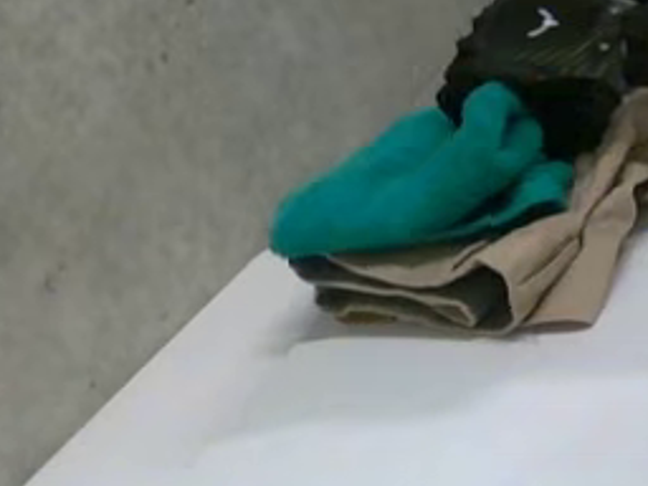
Say the depth of point column 46, row 165. Answer in centimeters. Round it. Leave out the unit.
81
what is distance of point column 312, row 163 to the camera
Answer in centimeters. Round it. Leave out the unit.
107
Which is nearer to us in this shot, point column 560, row 396 or point column 337, row 299?
point column 560, row 396
From this vantage point, how far off is point column 522, row 120 (centimeters)? Round it. Leave out the unit.
59
